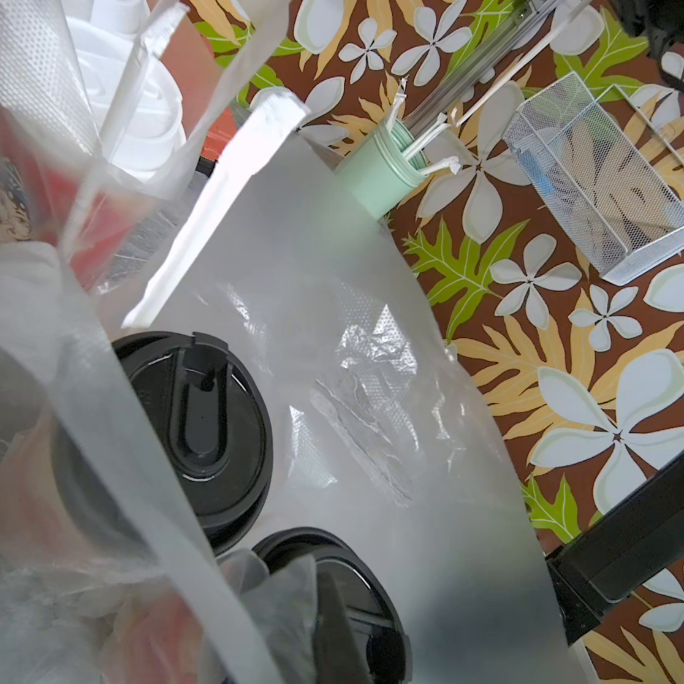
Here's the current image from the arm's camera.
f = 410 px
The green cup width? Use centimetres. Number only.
12.8
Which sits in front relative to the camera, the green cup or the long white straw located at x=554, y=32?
green cup
